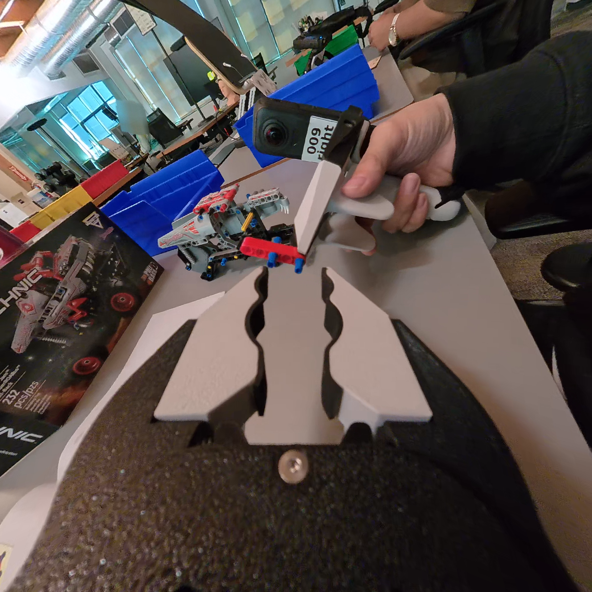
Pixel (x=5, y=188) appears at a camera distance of 4.9m.
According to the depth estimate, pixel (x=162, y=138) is 3.6m from the camera.
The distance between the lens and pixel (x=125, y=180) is 1.8m.
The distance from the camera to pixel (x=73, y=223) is 0.3m.
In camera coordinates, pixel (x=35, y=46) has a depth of 4.6m.
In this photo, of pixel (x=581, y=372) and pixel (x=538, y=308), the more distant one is pixel (x=538, y=308).
